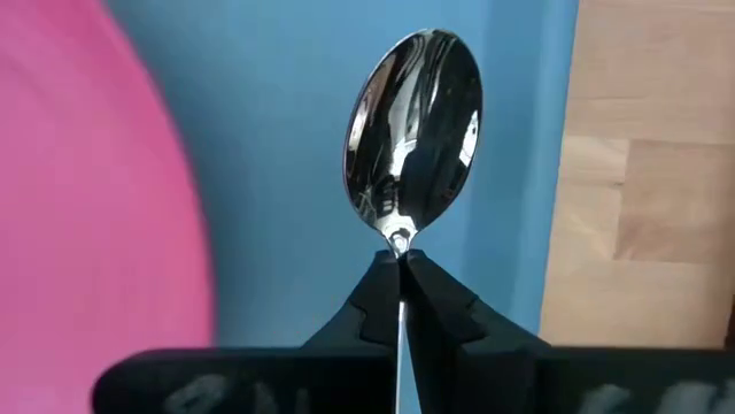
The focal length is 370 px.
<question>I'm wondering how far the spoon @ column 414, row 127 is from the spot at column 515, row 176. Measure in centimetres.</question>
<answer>distance from the spot at column 515, row 176 to the spoon @ column 414, row 127 is roughly 6.0 cm</answer>
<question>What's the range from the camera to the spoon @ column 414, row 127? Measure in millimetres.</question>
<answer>The camera is separated from the spoon @ column 414, row 127 by 97 mm.</answer>
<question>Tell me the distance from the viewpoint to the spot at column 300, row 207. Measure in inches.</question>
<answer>In camera coordinates, the spot at column 300, row 207 has a depth of 5.4 in.</answer>
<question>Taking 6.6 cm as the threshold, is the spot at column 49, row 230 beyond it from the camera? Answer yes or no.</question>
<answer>Yes</answer>
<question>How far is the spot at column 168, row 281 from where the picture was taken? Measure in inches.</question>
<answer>The camera sees the spot at column 168, row 281 at a depth of 4.6 in.</answer>
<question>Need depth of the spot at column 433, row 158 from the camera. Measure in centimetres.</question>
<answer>From where the picture was taken, the spot at column 433, row 158 is about 10.0 cm away.</answer>
